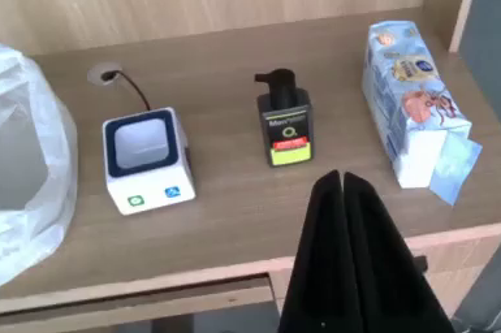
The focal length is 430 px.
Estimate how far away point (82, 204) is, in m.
0.511
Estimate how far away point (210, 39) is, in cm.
68.2
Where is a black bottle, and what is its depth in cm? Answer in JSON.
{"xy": [284, 106], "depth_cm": 49.1}
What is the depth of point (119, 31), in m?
0.672
